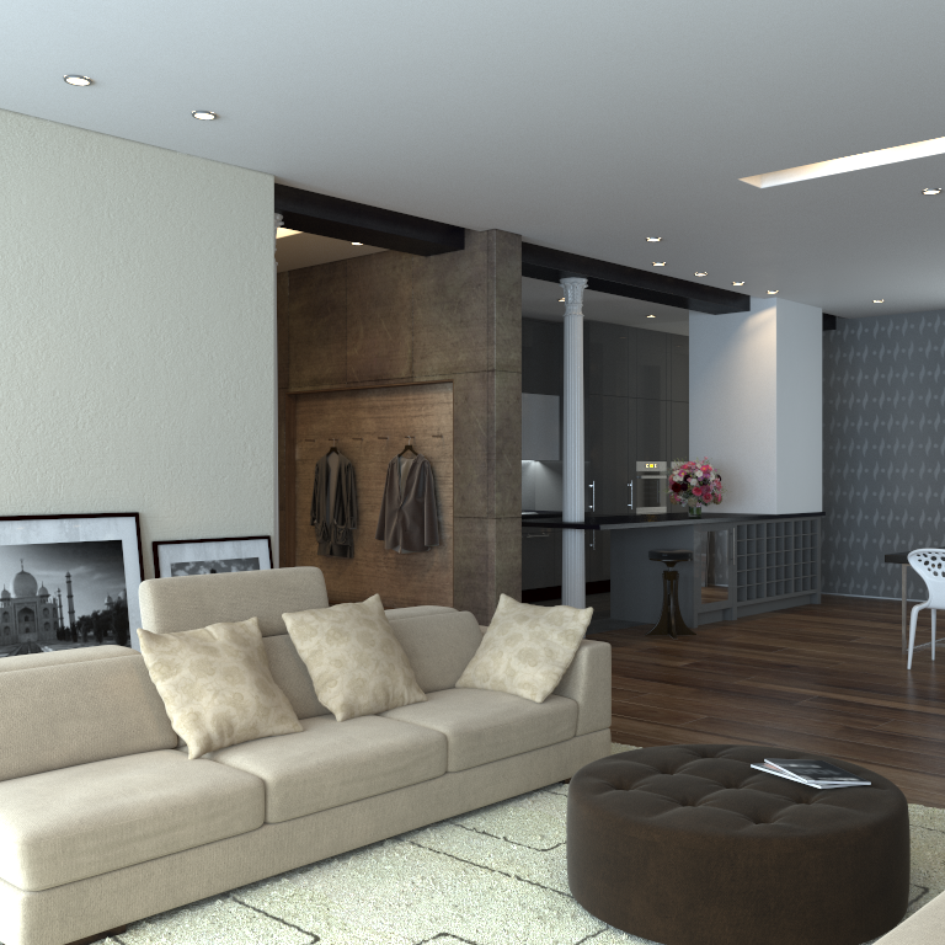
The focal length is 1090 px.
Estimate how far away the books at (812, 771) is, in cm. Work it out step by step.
Opposite edges: (752, 765), (871, 784)
True size ≈ 38.4 cm
Apparent size = √((871 - 752)² + (784 - 765)²) = 121 px
Distance from the camera = focal length × true size / apparent size = 1090 × 38.4 / 121 = 345.9 cm
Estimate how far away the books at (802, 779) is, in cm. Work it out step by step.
Opposite edges: (750, 765), (871, 785)
True size ≈ 39.2 cm
Apparent size = √((871 - 750)² + (785 - 765)²) = 123 px
Distance from the camera = focal length × true size / apparent size = 1090 × 39.2 / 123 = 347.4 cm
